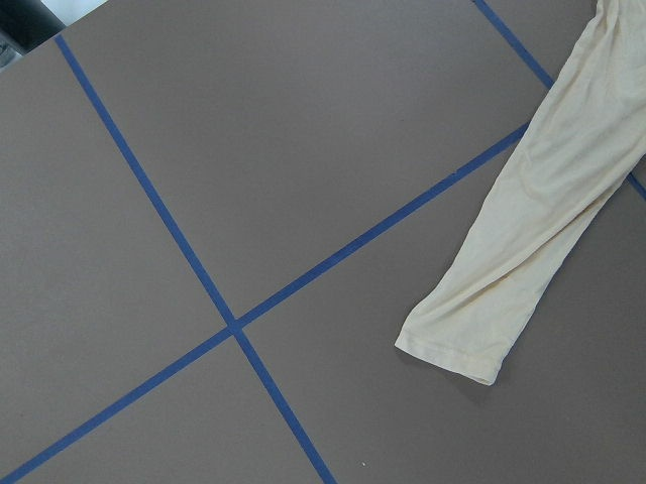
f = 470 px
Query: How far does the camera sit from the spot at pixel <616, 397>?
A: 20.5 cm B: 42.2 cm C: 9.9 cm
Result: B
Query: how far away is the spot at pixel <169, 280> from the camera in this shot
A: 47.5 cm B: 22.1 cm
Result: A
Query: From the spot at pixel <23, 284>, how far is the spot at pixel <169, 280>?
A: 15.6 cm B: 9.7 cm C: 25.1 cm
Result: A
